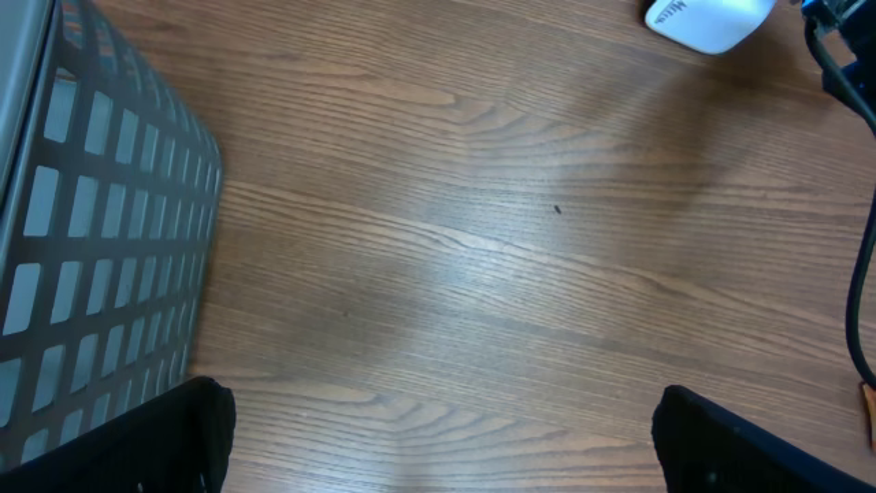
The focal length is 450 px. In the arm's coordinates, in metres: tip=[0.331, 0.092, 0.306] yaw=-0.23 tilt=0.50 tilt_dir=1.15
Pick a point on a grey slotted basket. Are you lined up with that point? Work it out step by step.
Grey slotted basket: pixel (111, 178)
Spot straight below the gripper: (403, 296)
Gap right in the image ≈ -0.143 m
Gap up in the image ≈ 0.068 m
Image right, in the arm's axes = (cos(yaw), sin(yaw)) = (cos(-0.23), sin(-0.23)) = (0.974, -0.228)
Image up, in the arm's axes = (-sin(yaw), cos(yaw)) = (0.228, 0.974)
Move = gap right * image right + gap up * image up = -0.143 * (0.974, -0.228) + 0.068 * (0.228, 0.974) = (-0.124, 0.099) m
Goal = tip + move = (0.331, 0.092) + (-0.124, 0.099) = (0.207, 0.191) m
Length of the move = sqrt((-0.124)^2 + 0.099^2) = 0.159 m
Lined up (within 0.02 m)? 0.159 >= 0.02, so no
